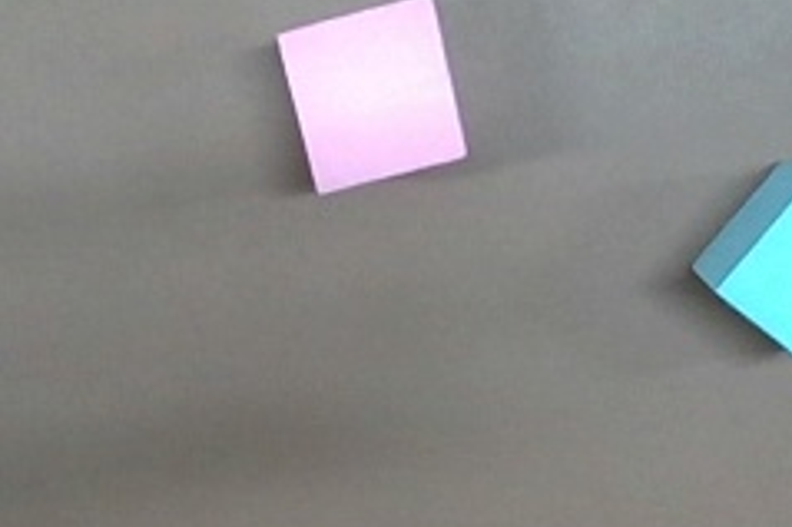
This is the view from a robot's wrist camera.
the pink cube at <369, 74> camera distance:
48.0 centimetres
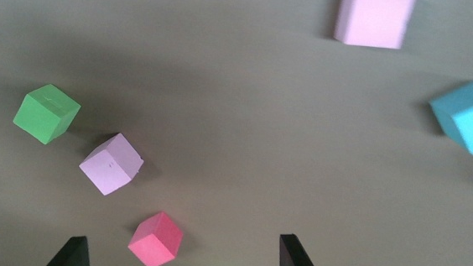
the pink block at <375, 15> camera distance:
35.7 centimetres
